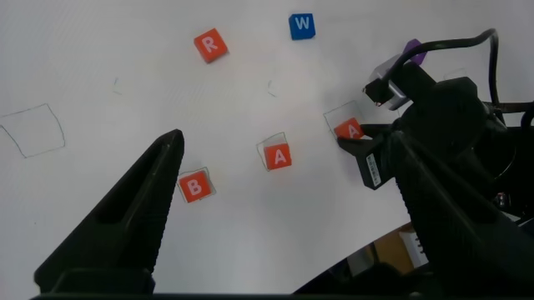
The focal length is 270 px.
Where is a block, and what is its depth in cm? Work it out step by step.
Position in the image: (210, 44)
Endpoints: (203, 34), (217, 56)
Apparent span = √((217 - 203)² + (56 - 34)²) = 26 px
Actual span ≈ 3.1 cm
Distance from the camera = focal length × actual span / apparent span = 270 × 3.1 / 26 = 32.2 cm
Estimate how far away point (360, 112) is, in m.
0.40
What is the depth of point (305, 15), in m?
0.36
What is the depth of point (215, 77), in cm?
34.0
